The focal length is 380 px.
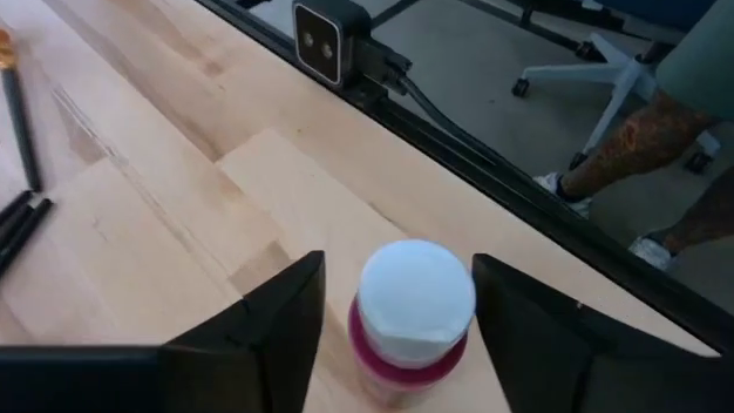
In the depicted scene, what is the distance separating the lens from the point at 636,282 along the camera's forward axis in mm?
196

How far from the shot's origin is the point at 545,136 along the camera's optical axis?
1272 millimetres

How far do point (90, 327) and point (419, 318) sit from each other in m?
0.18

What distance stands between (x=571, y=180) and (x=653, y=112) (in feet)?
0.90

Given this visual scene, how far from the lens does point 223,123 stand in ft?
0.85

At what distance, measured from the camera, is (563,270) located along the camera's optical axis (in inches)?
7.80

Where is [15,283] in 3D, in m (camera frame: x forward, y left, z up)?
(0.195, 0.183, -0.040)

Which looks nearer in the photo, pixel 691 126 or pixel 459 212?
pixel 459 212

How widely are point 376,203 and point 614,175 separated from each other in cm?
85.0

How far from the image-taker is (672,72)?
66.4cm

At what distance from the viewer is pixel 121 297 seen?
19.0 cm

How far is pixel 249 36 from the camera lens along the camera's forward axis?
0.32 meters

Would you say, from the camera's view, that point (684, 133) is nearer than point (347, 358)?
No

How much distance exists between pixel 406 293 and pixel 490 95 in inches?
56.49

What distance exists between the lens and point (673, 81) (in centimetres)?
66.2

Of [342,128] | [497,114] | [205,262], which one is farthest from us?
[497,114]

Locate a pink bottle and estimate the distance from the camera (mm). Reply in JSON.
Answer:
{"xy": [413, 319], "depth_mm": 87}

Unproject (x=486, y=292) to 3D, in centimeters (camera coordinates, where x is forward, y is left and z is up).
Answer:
(9.5, -3.0, -2.2)
